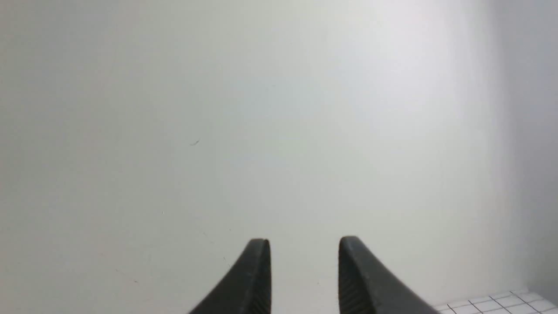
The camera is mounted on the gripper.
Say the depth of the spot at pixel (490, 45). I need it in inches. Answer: 33 in
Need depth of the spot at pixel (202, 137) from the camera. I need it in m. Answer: 0.83 m
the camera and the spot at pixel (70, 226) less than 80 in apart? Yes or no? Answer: yes
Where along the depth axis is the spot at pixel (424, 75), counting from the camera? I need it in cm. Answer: 84 cm
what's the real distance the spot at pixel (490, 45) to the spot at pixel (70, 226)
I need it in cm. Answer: 97 cm
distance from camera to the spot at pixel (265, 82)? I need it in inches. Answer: 32 in
